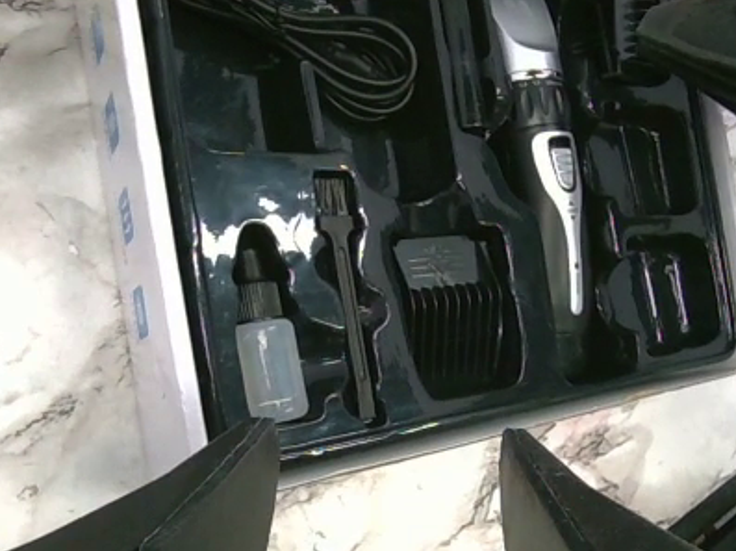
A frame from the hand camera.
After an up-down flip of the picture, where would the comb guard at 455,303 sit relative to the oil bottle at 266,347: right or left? Right
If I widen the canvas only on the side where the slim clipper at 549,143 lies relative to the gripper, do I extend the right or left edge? Right
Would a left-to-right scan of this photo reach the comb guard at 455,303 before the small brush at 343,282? No
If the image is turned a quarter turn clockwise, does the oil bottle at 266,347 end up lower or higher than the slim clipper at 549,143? Higher
